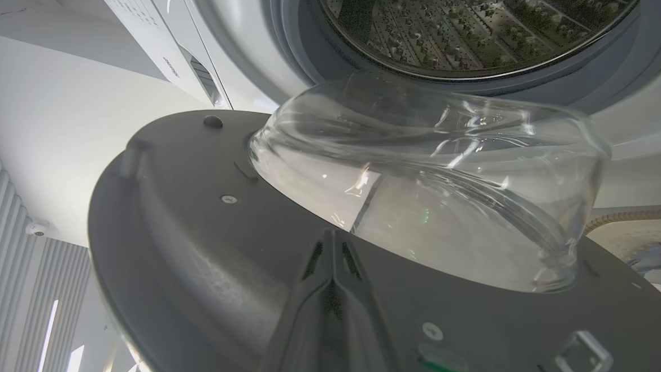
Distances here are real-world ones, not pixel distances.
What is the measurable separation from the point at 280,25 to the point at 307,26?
0.037 metres

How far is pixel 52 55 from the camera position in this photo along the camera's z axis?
3.652 ft

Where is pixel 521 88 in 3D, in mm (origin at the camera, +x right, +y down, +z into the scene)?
(226, -115, 335)

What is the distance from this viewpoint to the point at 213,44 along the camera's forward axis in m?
0.307

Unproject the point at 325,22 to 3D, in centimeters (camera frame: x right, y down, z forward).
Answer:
(-0.6, -17.8, 30.7)

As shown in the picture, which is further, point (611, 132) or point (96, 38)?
point (96, 38)

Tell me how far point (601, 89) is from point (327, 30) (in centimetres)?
27.3

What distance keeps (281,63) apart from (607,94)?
32.0 cm

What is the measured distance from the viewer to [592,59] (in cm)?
27.1

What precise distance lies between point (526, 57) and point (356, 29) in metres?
0.214

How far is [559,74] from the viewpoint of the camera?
30.4 centimetres

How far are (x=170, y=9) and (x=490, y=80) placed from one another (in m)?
0.378

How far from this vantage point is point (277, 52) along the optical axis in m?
0.296

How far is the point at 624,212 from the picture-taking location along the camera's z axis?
14.71 inches

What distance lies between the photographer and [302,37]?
28.0cm

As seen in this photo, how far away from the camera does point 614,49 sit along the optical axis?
25.0 centimetres

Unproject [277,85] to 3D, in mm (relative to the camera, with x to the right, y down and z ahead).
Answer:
(-65, -125, 348)

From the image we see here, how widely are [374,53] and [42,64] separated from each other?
153.3 cm

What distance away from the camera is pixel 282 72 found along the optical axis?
0.325 m
